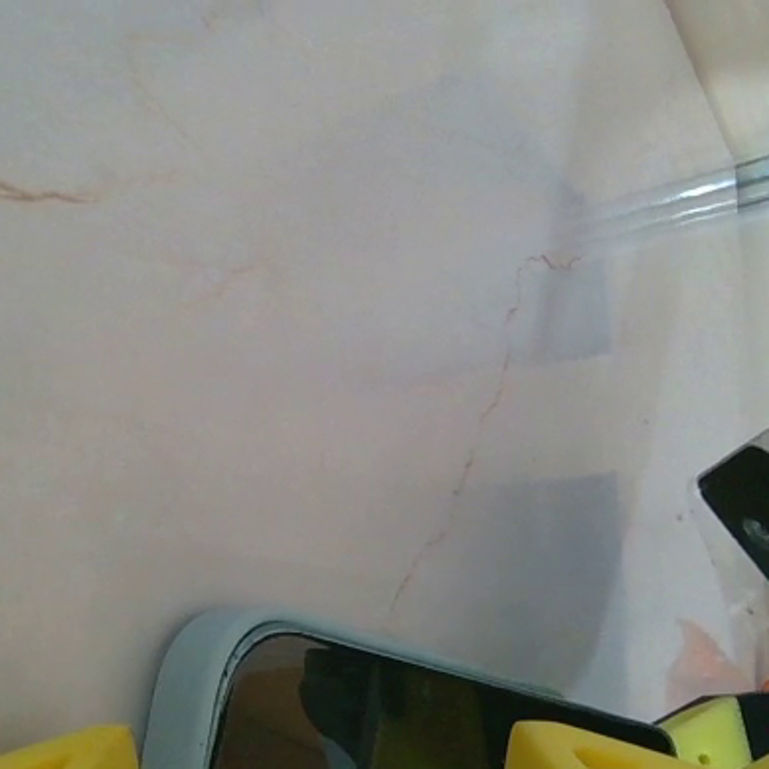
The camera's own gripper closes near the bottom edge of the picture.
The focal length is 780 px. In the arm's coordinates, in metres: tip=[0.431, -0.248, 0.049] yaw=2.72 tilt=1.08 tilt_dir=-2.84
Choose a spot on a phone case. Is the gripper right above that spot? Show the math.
Phone case: pixel (172, 712)
Spot straight below the gripper: (196, 746)
Offset right in the image ≈ 0.000 m
Offset up in the image ≈ 0.004 m
Image right, in the arm's axes = (cos(yaw), sin(yaw)) = (cos(2.72), sin(2.72)) = (-0.912, 0.409)
Image up, in the arm's axes = (-sin(yaw), cos(yaw)) = (-0.409, -0.912)
Move = offset right × image right + offset up × image up = 0.000 × (-0.912, 0.409) + 0.004 × (-0.409, -0.912) = (-0.002, -0.004) m
Goal = tip + move = (0.431, -0.248) + (-0.002, -0.004) = (0.429, -0.252) m
Length of the move = √((-0.002)² + (-0.004)²) = 0.004 m
Lined up (within 0.02 m)? 0.004 < 0.02, so yes
